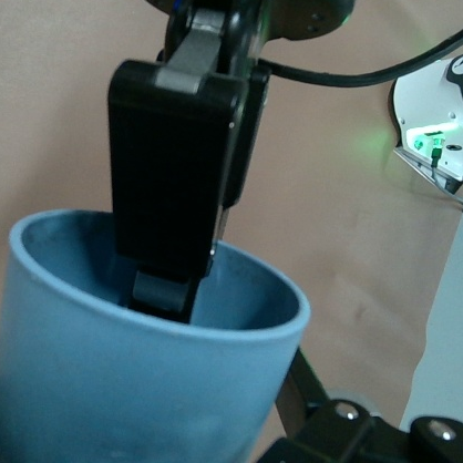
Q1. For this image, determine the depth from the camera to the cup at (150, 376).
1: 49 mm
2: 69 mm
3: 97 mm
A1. 3

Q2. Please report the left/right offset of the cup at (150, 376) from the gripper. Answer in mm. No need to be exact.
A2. 5 mm right

